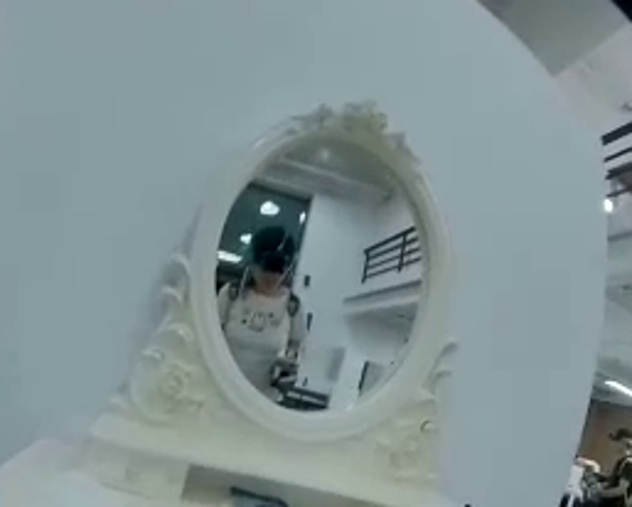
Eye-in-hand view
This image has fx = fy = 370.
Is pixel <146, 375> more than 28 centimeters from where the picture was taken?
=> yes
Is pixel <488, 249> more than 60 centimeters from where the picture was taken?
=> yes
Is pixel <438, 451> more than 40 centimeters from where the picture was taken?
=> yes
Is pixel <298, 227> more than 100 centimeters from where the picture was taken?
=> no
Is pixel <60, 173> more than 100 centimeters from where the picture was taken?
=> no
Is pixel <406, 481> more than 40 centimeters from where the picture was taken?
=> yes
